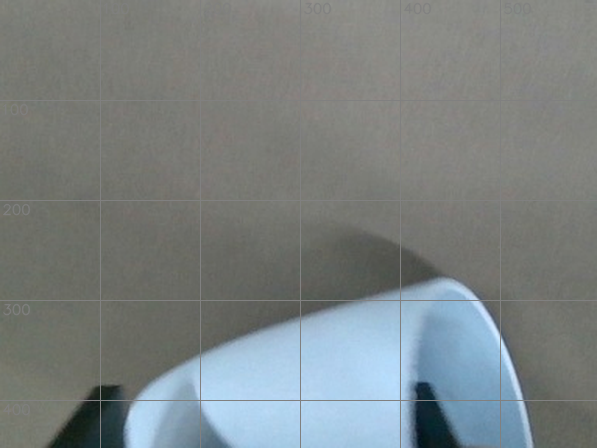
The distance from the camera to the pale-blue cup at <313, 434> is 13 centimetres.
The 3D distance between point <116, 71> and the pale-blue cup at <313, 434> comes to 13 centimetres.
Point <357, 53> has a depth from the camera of 17 centimetres.
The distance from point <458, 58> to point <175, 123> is 9 centimetres.
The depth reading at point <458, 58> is 16 centimetres.
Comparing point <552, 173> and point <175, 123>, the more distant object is point <175, 123>.
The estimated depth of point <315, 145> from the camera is 18 centimetres.
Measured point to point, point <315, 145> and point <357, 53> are 3 centimetres apart.
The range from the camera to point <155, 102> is 19 centimetres.
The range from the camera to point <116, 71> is 19 centimetres.
